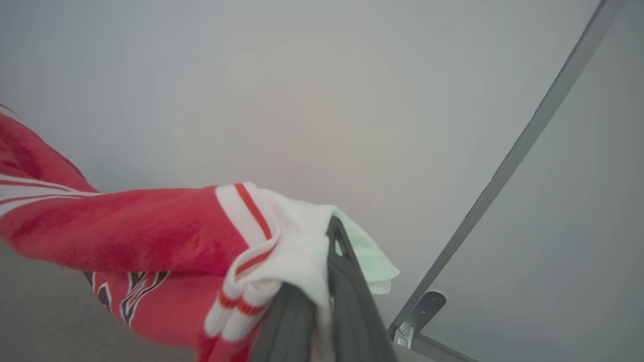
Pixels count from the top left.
1. Please compute the straight-line distance between the surface at [296, 77] and the surface at [277, 117].
A: 0.209 m B: 0.038 m C: 0.067 m D: 0.118 m
C
2. Please compute the straight-line distance between the surface at [452, 131] and the surface at [84, 41].
A: 0.361 m B: 0.612 m
B
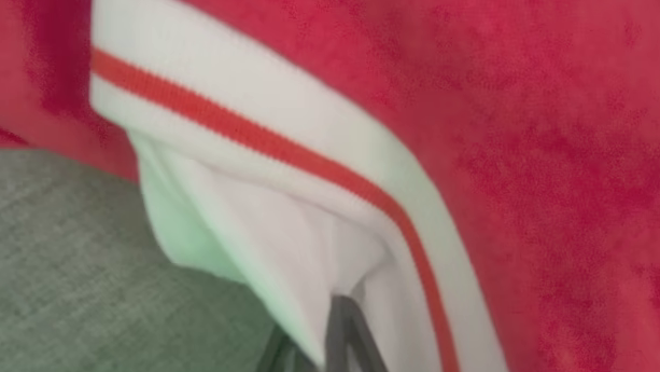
3. Please compute the straight-line distance between the surface at [71, 180] and the surface at [130, 369].
A: 0.043 m B: 0.067 m C: 0.027 m
A
4. Please compute the straight-line distance between the surface at [16, 181] and the surface at [137, 250].
A: 0.028 m B: 0.013 m C: 0.061 m D: 0.006 m
A
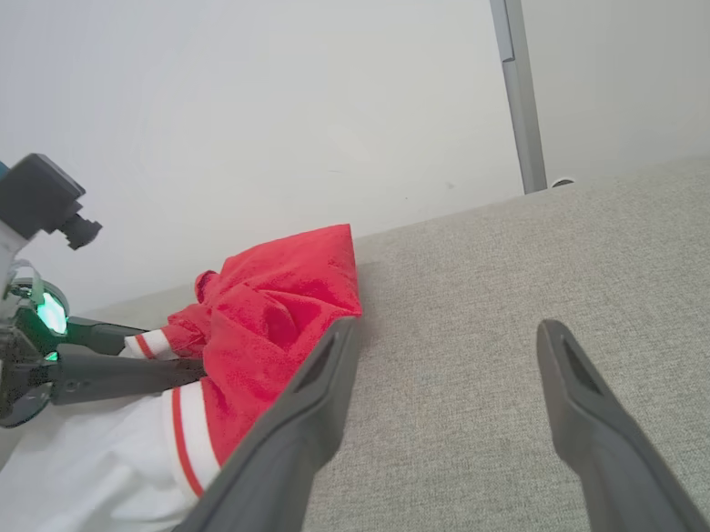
5. Please compute the straight-line distance between the surface at [512, 26] and the surface at [100, 531].
A: 0.065 m B: 0.623 m C: 0.294 m D: 0.138 m
B
6. Please compute the straight-line distance between the surface at [419, 328] and the surface at [418, 148].
A: 0.577 m B: 0.382 m C: 0.253 m D: 0.167 m
B
